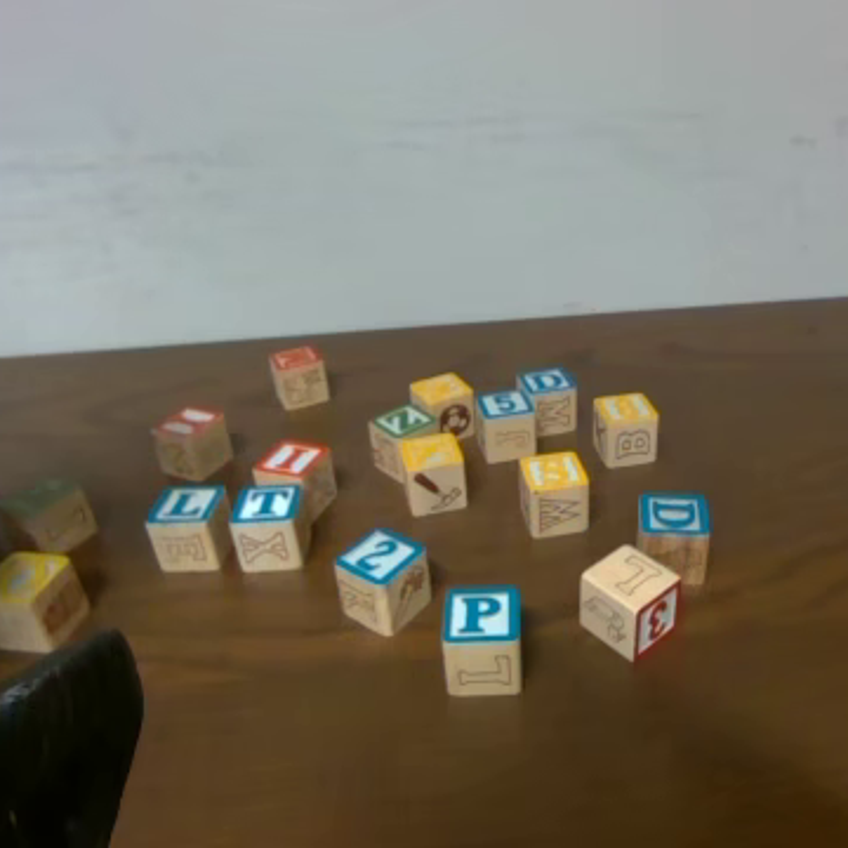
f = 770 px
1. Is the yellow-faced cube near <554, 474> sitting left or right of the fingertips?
Right.
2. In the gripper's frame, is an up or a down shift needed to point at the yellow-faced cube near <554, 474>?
Down.
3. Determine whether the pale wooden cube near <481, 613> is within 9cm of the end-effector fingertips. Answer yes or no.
No.
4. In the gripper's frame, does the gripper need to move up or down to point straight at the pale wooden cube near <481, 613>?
Down.
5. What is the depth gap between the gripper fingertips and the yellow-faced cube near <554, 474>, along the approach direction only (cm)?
Around 26.5cm.
